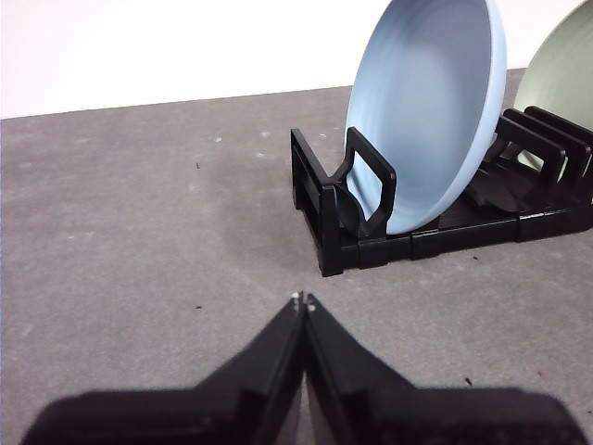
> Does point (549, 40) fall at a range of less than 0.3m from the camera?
no
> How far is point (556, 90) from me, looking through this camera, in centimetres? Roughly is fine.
43cm
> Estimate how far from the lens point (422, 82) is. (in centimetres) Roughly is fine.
35cm
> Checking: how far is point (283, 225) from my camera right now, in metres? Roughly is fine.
0.39m
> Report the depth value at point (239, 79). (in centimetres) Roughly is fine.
73cm
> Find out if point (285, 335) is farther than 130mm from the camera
no
